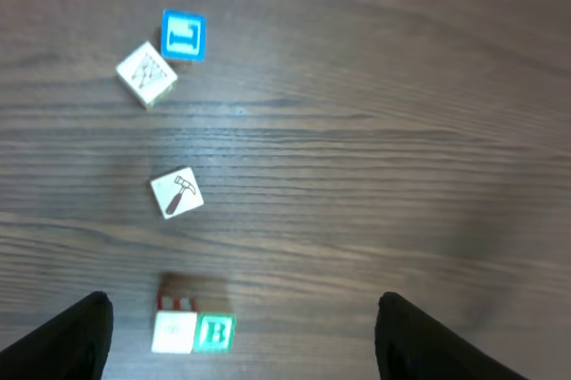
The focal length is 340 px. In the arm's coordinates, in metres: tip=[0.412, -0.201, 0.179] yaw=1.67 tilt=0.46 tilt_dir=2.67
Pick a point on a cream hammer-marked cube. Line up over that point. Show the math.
Cream hammer-marked cube: at (176, 186)
Where the gripper would land: (177, 216)
Offset right in the picture ~ -0.003 m
Offset up in the picture ~ 0.026 m
Picture right, in the arm's axes = (cos(yaw), sin(yaw)) = (cos(1.67), sin(1.67)) = (-0.099, 0.995)
Picture up, in the arm's axes = (-sin(yaw), cos(yaw)) = (-0.995, -0.099)
Move = offset right * picture right + offset up * picture up = -0.003 * (-0.099, 0.995) + 0.026 * (-0.995, -0.099) = (-0.026, -0.006) m
Goal = tip + move = (0.412, -0.201) + (-0.026, -0.006) = (0.386, -0.207) m
Distance to move = sqrt((-0.026)**2 + (-0.006)**2) = 0.027 m
Already lined up (within 0.02 m)? 0.027 >= 0.02, so no
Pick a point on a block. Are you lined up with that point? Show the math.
Block: at (145, 72)
Where the gripper would land: (177, 216)
Offset right in the picture ~ -0.024 m
Offset up in the picture ~ 0.103 m
Picture right, in the arm's axes = (cos(yaw), sin(yaw)) = (cos(1.67), sin(1.67)) = (-0.099, 0.995)
Picture up, in the arm's axes = (-sin(yaw), cos(yaw)) = (-0.995, -0.099)
Move = offset right * picture right + offset up * picture up = -0.024 * (-0.099, 0.995) + 0.103 * (-0.995, -0.099) = (-0.100, -0.034) m
Goal = tip + move = (0.412, -0.201) + (-0.100, -0.034) = (0.312, -0.235) m
Distance to move = sqrt((-0.100)**2 + (-0.034)**2) = 0.106 m
Lined up (within 0.02 m)? 0.106 >= 0.02, so no
